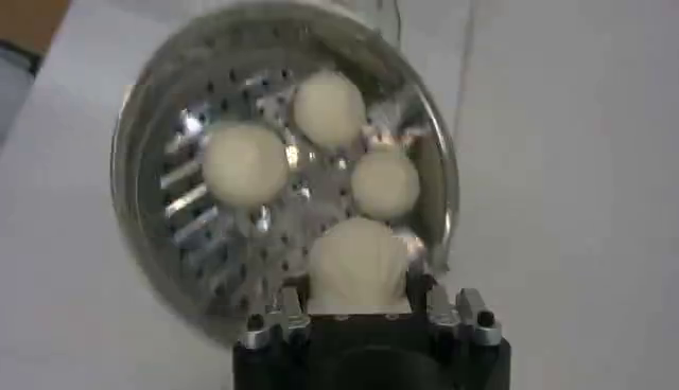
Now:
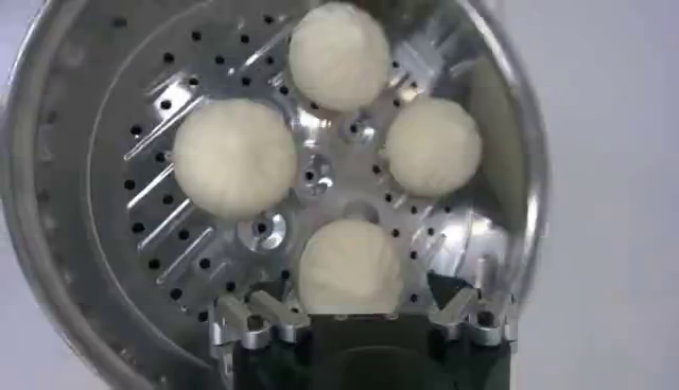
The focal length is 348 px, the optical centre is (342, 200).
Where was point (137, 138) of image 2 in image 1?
[178, 134]
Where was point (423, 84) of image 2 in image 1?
[386, 137]
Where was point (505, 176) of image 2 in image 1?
[432, 209]
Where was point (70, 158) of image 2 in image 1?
[134, 142]
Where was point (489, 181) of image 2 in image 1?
[421, 212]
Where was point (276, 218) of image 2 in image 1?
[264, 212]
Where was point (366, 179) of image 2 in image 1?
[334, 198]
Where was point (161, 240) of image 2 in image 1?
[181, 212]
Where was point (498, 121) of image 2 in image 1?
[432, 171]
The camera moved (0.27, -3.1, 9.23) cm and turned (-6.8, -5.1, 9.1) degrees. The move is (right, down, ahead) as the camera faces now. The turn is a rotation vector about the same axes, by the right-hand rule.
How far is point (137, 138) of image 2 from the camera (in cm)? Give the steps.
Match in image 1: (178, 134)
Lens distortion: small
Corrected for the turn = (178, 134) rotated by (6.8, 5.1, -9.1) degrees = (199, 118)
Parallax in x = 199 - 137 = 62 px
Pixels from centre = 199 - 342 = -143 px
Depth = (focal length * move right - pixels from centre * move ahead) / parallax = (348 * 0.27 - (-143) * 9.23) / 62 = (93.96 - (-1319.89)) / 62 = 1413.85 / 62 = 22.8 cm
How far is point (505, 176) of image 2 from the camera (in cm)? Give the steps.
Match in image 1: (432, 209)
Lens distortion: small
Corrected for the turn = (432, 209) rotated by (6.8, 5.1, -9.1) degrees = (463, 150)
Parallax in x = 463 - 505 = -42 px
Pixels from centre = 463 - 342 = 121 px
Depth = (focal length * move right - pixels from centre * move ahead) / parallax = (348 * 0.27 - 121 * 9.23) / (-42) = (93.96 - 1116.83) / (-42) = -1022.87 / (-42) = 24.4 cm
